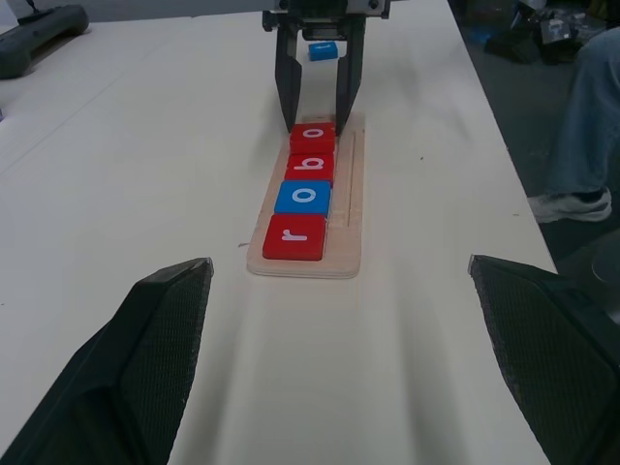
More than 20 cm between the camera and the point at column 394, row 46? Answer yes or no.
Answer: Yes
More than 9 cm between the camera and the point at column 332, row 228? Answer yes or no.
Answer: Yes
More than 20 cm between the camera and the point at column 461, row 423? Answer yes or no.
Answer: No
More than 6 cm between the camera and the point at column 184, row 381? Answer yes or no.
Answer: Yes
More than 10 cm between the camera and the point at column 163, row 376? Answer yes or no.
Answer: No
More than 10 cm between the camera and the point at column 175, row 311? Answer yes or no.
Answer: No
